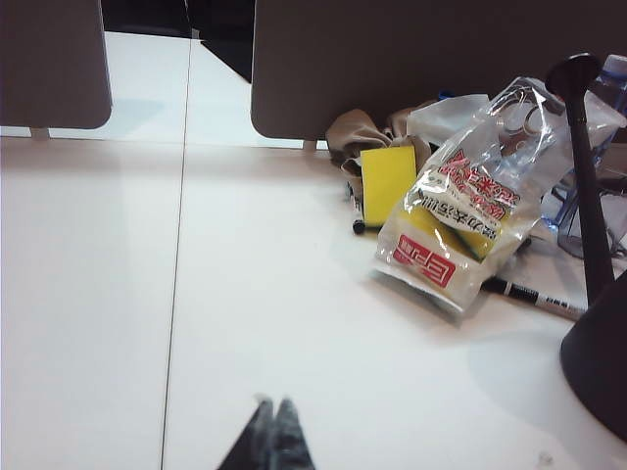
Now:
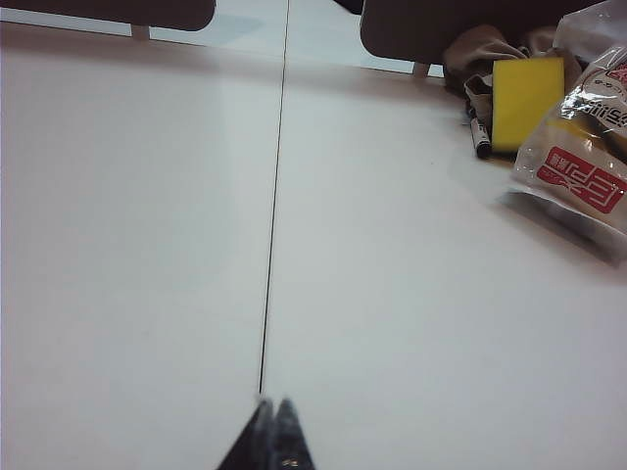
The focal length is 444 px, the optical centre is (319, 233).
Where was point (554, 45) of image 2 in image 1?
[408, 133]
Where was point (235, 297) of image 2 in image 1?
[137, 414]
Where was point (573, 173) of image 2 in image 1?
[416, 257]
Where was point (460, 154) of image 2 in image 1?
[340, 231]
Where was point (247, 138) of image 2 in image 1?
[148, 242]
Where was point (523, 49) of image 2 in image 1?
[387, 132]
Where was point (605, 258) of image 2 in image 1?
[451, 321]
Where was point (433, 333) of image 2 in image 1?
[306, 418]
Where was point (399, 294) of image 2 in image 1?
[280, 385]
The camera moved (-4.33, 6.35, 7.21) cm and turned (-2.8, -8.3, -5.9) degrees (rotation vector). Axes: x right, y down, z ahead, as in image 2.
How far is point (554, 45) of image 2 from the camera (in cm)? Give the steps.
Match in image 1: (408, 133)
Lens distortion: small
Corrected for the turn = (408, 133) rotated by (2.8, 8.3, 5.9) degrees = (491, 119)
Disparity in y = 119 - 45 = 74 px
Pixels from centre = 119 - 233 = -114 px
Depth = (focal length × move down - pixels from centre × move ahead) / disparity = (444 × 6.35 - (-114) × 7.21) / 74 = (2819.4 - (-821.94)) / 74 = 3641.34 / 74 = 49.2 cm
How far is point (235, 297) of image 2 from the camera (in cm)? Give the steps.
Match in image 1: (137, 414)
Lens distortion: small
Corrected for the turn = (137, 414) rotated by (2.8, 8.3, 5.9) degrees = (196, 366)
Disparity in y = 366 - 297 = 69 px
Pixels from centre = 366 - 233 = 133 px
Depth = (focal length × move down - pixels from centre × move ahead) / disparity = (444 × 6.35 - 133 × 7.21) / 69 = (2819.4 - 958.93) / 69 = 1860.47 / 69 = 27.0 cm
